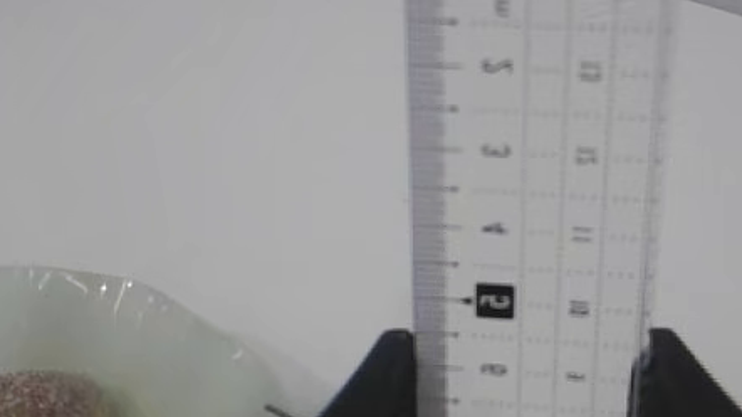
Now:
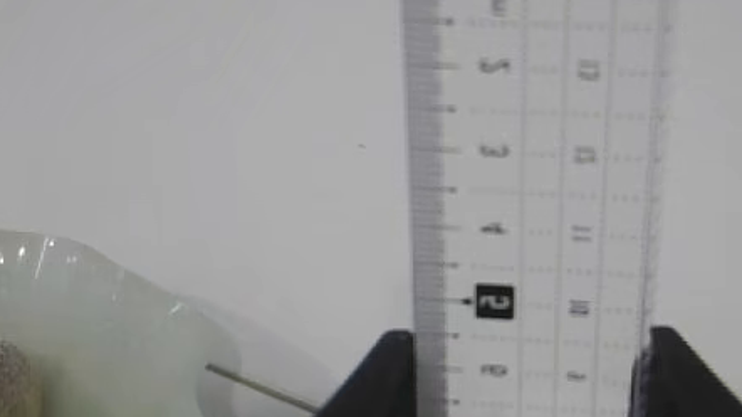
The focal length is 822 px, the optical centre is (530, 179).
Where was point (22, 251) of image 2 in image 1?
[104, 288]
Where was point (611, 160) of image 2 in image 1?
moved
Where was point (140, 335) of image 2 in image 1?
[203, 375]
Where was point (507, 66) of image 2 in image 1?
moved
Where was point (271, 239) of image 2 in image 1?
[318, 283]
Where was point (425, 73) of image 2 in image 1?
moved
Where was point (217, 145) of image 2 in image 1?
[272, 189]
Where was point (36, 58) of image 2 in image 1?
[109, 96]
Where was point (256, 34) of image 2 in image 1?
[310, 81]
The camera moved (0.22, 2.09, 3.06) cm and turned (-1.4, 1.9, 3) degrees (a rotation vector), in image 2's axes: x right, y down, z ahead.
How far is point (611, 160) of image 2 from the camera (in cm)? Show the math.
In image 1: it moved, so can't triangulate
Estimated depth ≈ 10.2 cm
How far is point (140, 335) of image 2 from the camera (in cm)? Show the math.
In image 1: (203, 375)
Lens distortion: small
With the camera's turn undone = (203, 375) rotated by (1.4, -1.9, -3) degrees = (183, 374)
Disparity in x = 183 - 140 = 43 px
Pixels from centre = 183 - 530 = -347 px
Depth = (focal length × move right - pixels from centre × move ahead) / disparity = (822 × 0.22 - (-347) × 3.06) / 43 = (180.84 - (-1061.82)) / 43 = 1242.66 / 43 = 28.9 cm
